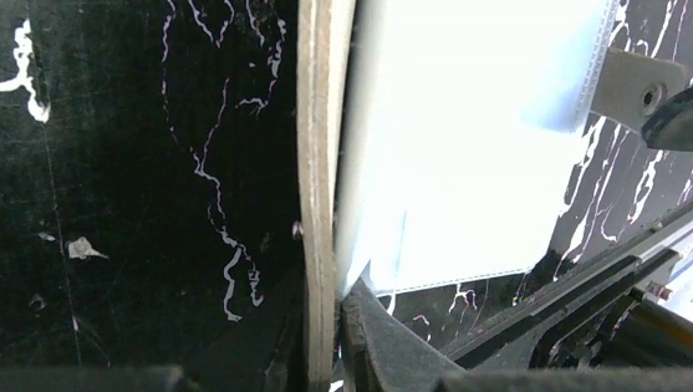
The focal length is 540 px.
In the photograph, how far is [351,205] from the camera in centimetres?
11.6

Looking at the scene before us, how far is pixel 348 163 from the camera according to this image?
11.5cm

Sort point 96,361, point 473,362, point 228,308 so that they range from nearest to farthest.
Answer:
1. point 96,361
2. point 228,308
3. point 473,362

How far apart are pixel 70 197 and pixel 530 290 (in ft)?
0.762

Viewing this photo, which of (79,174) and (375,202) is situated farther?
(375,202)

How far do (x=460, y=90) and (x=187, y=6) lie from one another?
2.45 inches

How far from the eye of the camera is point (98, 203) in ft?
0.334

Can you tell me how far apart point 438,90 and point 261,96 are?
0.039m

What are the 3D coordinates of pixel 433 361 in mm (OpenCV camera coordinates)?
(13, 26, 83)

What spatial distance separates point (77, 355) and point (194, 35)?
2.81 inches

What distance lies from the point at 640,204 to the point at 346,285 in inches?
11.26

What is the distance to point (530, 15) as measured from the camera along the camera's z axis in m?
0.124

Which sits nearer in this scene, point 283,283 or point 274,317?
point 274,317

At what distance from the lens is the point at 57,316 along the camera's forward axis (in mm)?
105

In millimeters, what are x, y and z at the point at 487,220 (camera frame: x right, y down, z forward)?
(39, 7, 152)

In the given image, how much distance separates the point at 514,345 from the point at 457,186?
18.1 centimetres

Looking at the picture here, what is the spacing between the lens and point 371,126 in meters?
0.112

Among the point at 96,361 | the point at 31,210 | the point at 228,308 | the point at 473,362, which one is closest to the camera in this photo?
the point at 31,210

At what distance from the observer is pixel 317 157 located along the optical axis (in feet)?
0.305

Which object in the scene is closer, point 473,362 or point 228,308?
point 228,308

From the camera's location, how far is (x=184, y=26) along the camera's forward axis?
0.327 feet

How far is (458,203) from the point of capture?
0.473 ft

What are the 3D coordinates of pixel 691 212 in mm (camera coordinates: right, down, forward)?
(279, 13, 440)
